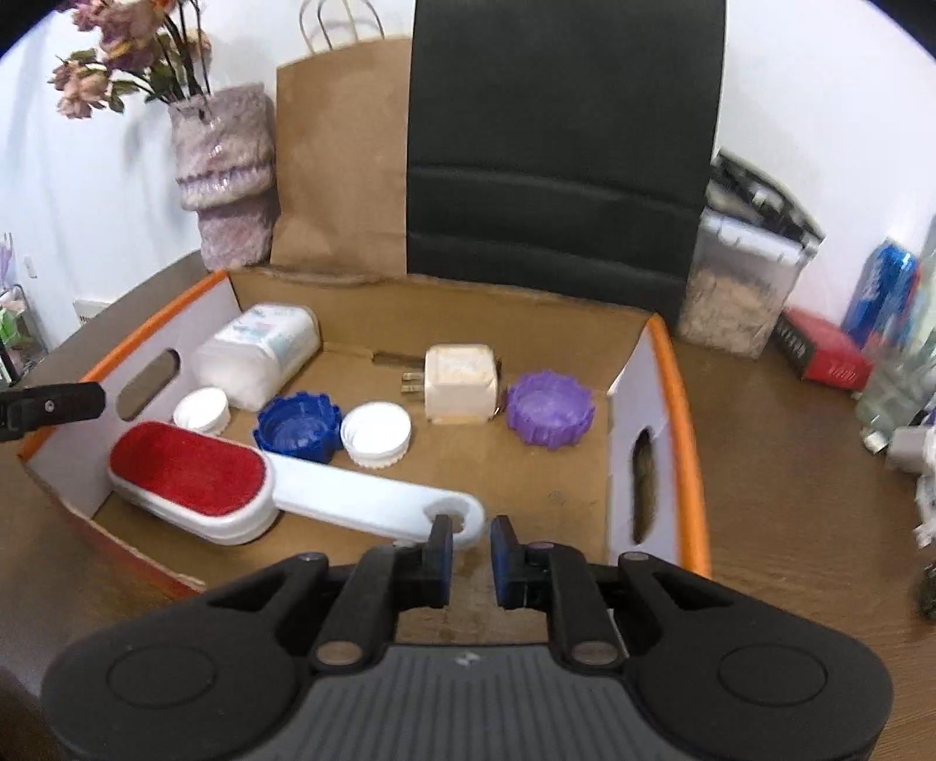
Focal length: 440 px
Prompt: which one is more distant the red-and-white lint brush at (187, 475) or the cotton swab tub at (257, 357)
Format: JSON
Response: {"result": "cotton swab tub"}

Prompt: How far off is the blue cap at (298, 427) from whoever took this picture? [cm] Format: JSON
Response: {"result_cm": 24.4}

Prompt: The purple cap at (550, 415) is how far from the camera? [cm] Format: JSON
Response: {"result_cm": 25.4}

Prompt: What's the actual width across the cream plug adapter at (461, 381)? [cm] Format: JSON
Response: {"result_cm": 5.0}

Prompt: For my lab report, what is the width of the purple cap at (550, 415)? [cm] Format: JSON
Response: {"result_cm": 5.4}

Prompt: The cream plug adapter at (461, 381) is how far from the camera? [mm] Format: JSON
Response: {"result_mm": 256}

